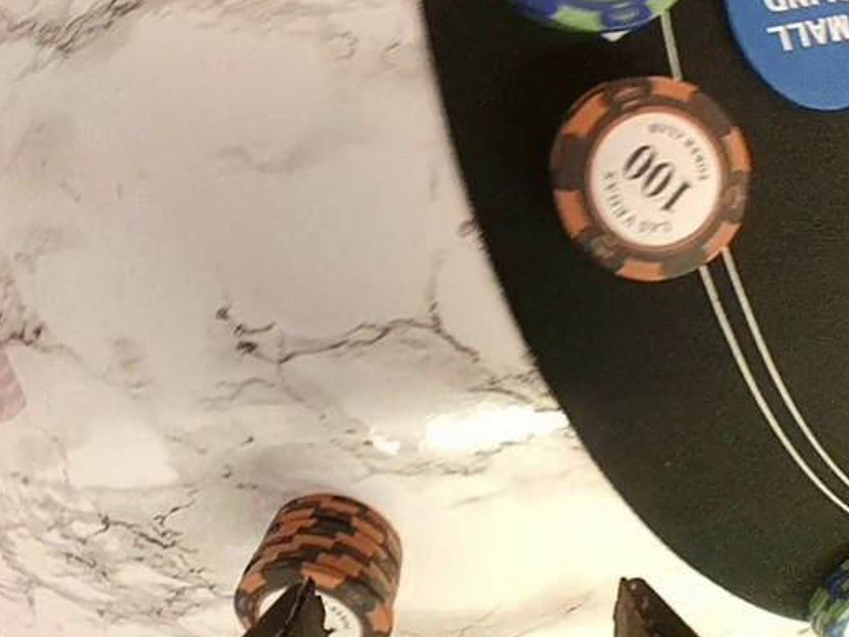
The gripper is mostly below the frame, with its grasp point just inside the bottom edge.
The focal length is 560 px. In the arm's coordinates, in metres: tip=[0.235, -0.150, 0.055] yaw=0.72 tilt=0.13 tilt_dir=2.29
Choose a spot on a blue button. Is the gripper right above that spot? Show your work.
Blue button: at (805, 2)
Spot straight below the gripper: (468, 470)
Error right in the picture ≈ 0.082 m
Error up in the picture ≈ 0.119 m
Picture right, in the arm's axes = (cos(yaw), sin(yaw)) = (cos(0.72), sin(0.72)) = (0.752, 0.659)
Picture up, in the arm's axes = (-sin(yaw), cos(yaw)) = (-0.659, 0.752)
Move = error right × picture right + error up × picture up = 0.082 × (0.752, 0.659) + 0.119 × (-0.659, 0.752) = (-0.017, 0.144) m
Target = tip + move = (0.235, -0.150) + (-0.017, 0.144) = (0.218, -0.006) m
Distance to move = √((-0.017)² + 0.144²) = 0.145 m
Lined up (within 0.02 m)? 0.145 ≥ 0.02, so no
